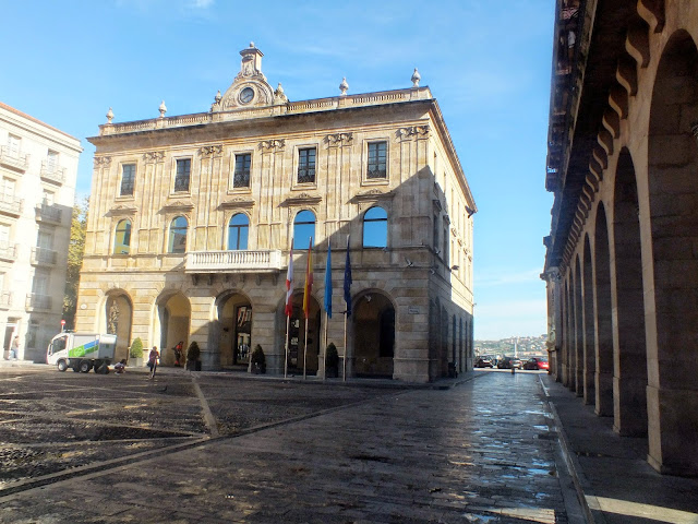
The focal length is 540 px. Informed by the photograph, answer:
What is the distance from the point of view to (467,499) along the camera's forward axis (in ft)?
20.7

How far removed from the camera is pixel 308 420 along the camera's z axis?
12.7 meters

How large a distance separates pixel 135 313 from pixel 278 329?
9482 millimetres

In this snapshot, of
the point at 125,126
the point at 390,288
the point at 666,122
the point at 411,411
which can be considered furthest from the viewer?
the point at 125,126

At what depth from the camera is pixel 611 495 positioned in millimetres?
6004

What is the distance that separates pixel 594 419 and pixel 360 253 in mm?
18140

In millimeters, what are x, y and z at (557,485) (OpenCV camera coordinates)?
(2736, 2922, 7086)

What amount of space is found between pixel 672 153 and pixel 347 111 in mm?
25072

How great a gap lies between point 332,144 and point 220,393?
1713 cm

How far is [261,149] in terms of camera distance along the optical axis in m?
32.8

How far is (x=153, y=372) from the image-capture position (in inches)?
1038

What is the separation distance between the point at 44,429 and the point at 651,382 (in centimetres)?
1067

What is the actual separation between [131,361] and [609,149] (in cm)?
2954

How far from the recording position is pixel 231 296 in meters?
35.2

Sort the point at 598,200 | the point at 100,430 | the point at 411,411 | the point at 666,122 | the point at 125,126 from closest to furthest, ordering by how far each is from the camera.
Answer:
the point at 666,122, the point at 100,430, the point at 598,200, the point at 411,411, the point at 125,126

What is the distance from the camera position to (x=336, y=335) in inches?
1155

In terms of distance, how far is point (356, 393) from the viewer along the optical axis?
70.0ft

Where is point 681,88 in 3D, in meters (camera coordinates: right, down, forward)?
(4.19, -2.18, 6.83)

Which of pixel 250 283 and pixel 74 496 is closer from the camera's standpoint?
pixel 74 496

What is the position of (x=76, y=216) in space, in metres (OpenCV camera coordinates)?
(-26.02, -4.33, 51.72)

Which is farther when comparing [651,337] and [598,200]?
[598,200]

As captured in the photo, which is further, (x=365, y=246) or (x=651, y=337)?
(x=365, y=246)

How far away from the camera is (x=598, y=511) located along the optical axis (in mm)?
5355
